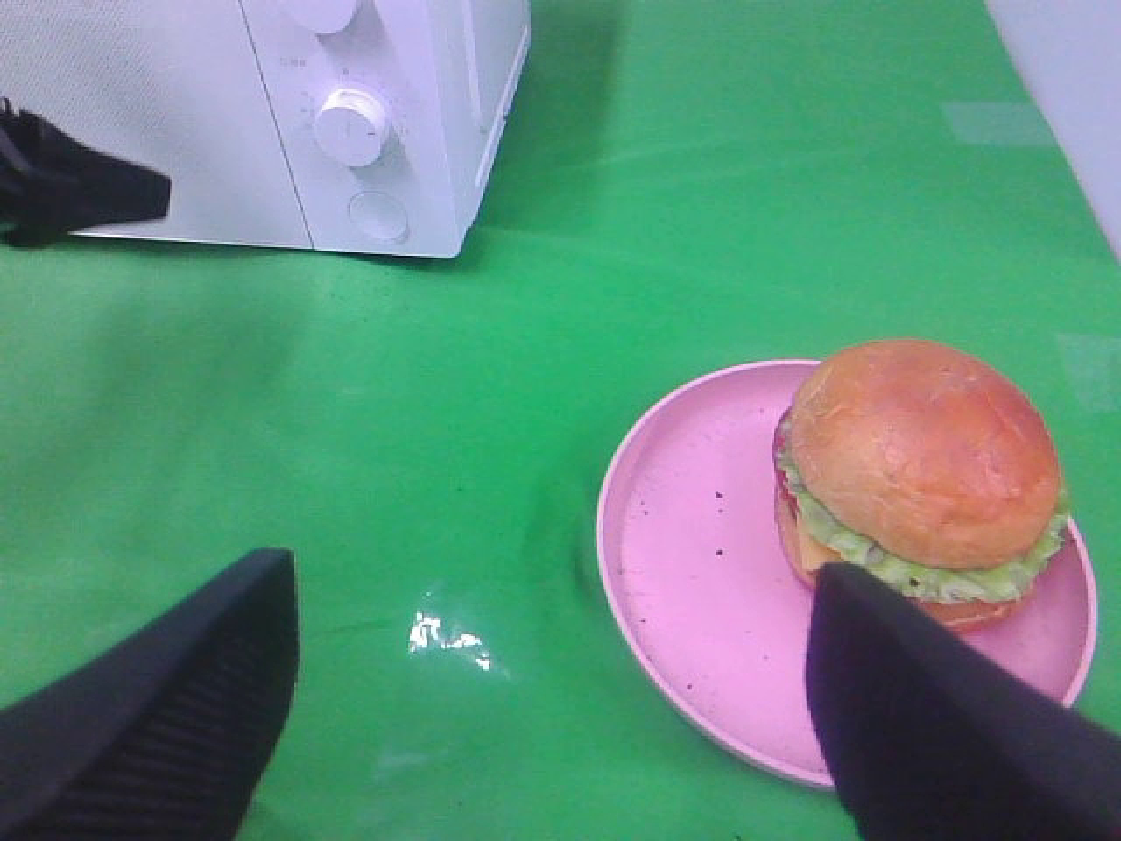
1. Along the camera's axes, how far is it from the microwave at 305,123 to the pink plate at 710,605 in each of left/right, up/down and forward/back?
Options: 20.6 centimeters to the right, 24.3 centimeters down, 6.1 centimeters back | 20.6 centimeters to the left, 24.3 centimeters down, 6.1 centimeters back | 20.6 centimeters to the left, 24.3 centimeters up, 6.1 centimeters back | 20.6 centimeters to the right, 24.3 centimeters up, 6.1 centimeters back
20.6 centimeters to the right, 24.3 centimeters down, 6.1 centimeters back
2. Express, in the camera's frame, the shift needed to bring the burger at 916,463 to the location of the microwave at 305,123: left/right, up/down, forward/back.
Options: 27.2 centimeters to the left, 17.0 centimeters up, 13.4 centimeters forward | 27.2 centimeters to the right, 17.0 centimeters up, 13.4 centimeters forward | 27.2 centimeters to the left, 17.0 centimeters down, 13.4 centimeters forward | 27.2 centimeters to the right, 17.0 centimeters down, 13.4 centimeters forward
27.2 centimeters to the left, 17.0 centimeters up, 13.4 centimeters forward
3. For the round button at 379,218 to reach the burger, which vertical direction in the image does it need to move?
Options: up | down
down
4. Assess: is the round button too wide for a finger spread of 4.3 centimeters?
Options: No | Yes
No
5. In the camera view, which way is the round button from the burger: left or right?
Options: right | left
left
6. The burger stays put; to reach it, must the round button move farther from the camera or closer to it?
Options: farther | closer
closer
